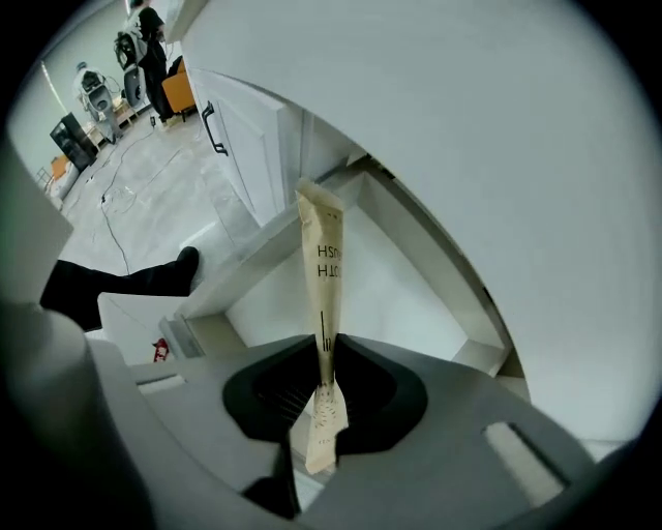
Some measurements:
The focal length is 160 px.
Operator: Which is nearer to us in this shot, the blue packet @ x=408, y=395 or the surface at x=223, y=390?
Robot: blue packet not found
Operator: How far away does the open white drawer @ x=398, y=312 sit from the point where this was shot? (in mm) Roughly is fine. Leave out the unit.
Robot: 154
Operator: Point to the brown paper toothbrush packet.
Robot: x=323, y=281
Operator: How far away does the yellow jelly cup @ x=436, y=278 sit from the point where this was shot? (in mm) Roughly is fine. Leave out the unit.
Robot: not visible
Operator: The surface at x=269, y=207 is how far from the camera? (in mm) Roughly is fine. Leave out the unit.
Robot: 232
